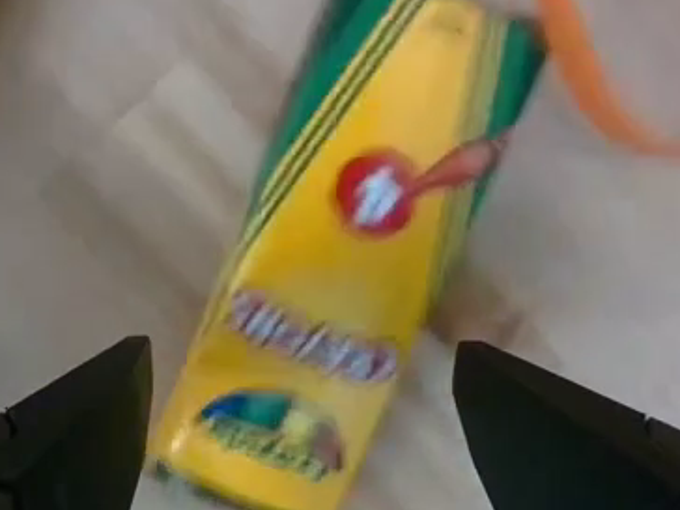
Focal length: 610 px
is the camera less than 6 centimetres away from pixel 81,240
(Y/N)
N
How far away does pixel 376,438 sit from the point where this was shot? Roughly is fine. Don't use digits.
thirteen centimetres
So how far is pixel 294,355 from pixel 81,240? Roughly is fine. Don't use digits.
five centimetres
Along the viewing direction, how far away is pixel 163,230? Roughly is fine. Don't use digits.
twelve centimetres
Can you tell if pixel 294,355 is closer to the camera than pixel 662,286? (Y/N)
Y
